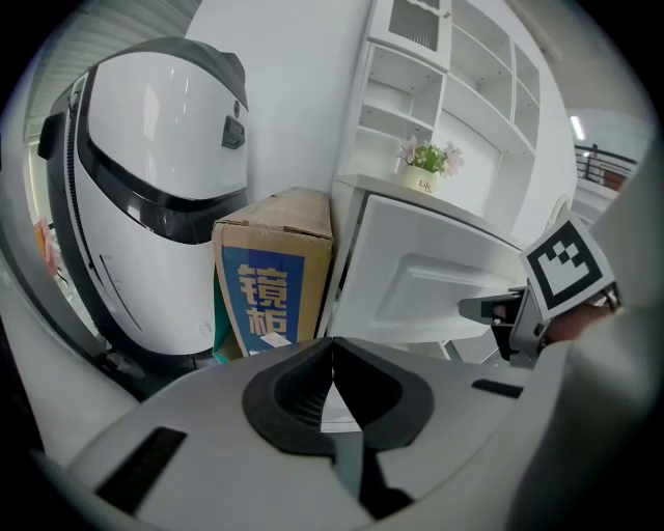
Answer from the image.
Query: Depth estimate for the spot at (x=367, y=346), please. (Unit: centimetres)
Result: Roughly 9.0 cm
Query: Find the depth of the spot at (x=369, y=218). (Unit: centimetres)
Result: Roughly 14.8 cm
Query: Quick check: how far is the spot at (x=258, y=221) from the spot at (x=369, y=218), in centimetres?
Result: Roughly 12.6 cm
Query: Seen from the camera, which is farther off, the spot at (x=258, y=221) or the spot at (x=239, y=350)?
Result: The spot at (x=239, y=350)
